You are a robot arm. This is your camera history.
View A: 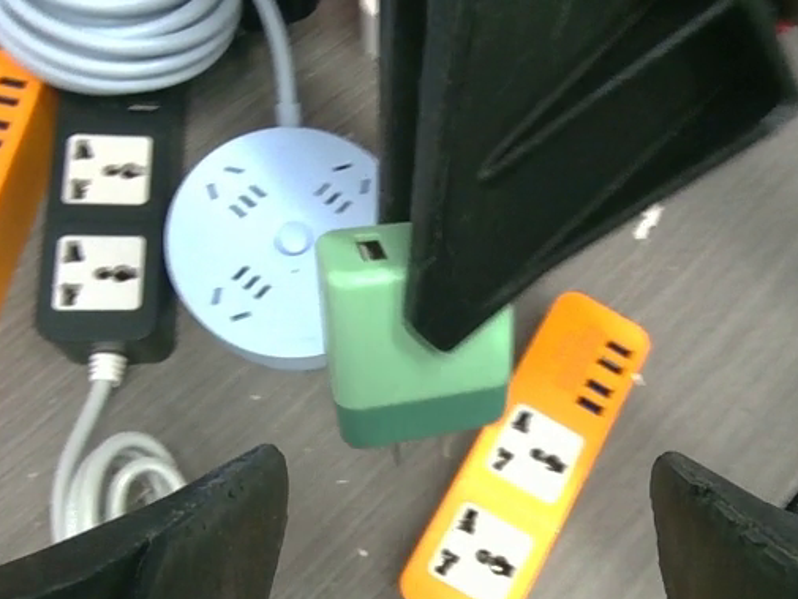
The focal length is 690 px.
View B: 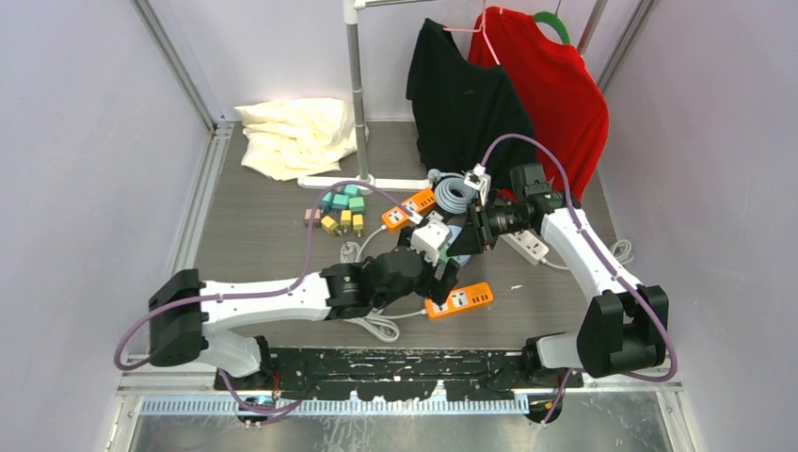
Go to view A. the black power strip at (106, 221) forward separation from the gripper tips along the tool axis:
160 millimeters
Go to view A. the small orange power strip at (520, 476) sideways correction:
21 millimeters to the right
